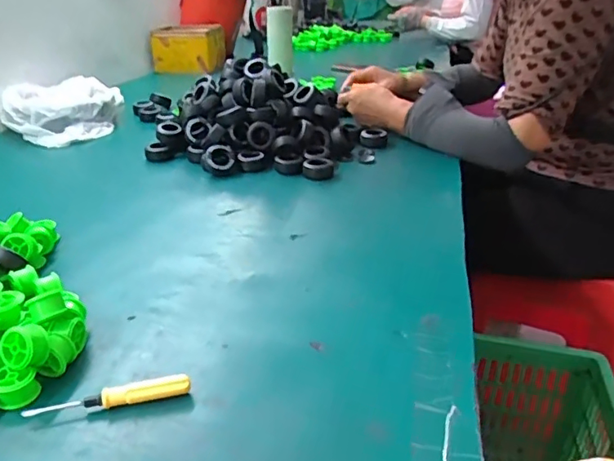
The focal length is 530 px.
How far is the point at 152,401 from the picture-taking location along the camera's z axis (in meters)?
0.415

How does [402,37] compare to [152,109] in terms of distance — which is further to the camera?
[402,37]

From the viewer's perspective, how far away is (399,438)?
388mm

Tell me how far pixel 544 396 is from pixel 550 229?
0.968 ft

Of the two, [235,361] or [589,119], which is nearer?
[235,361]

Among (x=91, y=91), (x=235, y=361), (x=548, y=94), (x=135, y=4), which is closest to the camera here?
(x=235, y=361)

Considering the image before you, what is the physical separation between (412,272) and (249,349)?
210 millimetres

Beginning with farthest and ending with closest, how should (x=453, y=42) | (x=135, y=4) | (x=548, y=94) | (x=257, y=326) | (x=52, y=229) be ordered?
(x=453, y=42), (x=135, y=4), (x=548, y=94), (x=52, y=229), (x=257, y=326)

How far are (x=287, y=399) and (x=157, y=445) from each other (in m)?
0.106

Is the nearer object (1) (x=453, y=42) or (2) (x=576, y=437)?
(2) (x=576, y=437)

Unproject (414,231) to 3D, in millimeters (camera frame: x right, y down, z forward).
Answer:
(134, 1, 677)

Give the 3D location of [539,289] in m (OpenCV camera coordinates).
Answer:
(0.440, 0.112, 1.028)

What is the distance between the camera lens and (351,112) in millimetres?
1086

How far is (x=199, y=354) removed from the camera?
1.544 feet

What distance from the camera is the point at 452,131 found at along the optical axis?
3.038 ft

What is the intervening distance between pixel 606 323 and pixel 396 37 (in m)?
1.736

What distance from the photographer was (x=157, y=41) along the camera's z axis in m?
1.627

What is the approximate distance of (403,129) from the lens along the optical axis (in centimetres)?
101.4

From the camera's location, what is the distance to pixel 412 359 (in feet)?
1.530

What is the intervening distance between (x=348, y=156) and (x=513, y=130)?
26.9 cm

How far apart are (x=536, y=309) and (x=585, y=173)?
0.948ft

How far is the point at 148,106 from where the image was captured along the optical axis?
3.921ft

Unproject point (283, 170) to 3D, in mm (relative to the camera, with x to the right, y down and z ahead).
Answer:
(-38, -98, 869)
